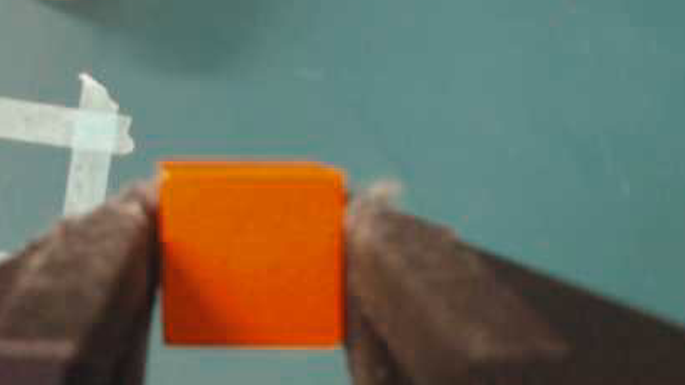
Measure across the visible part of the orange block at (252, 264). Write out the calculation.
Physical size ~ 2.5 cm
Endpoints: (252, 163), (252, 345)
Apparent size = 345 - 163 = 182 px
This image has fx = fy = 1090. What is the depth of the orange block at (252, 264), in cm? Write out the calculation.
Distance from the camera = focal length * physical size / apparent size = 1090 * 2.5 / 182 = 15.0 cm
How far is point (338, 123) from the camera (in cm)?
33.3
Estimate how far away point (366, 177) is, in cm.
33.4
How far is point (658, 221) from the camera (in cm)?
35.1
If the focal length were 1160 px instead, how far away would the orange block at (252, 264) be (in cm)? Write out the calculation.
Distance from the camera = focal length * physical size / apparent size = 1160 * 2.5 / 182 = 15.9 cm
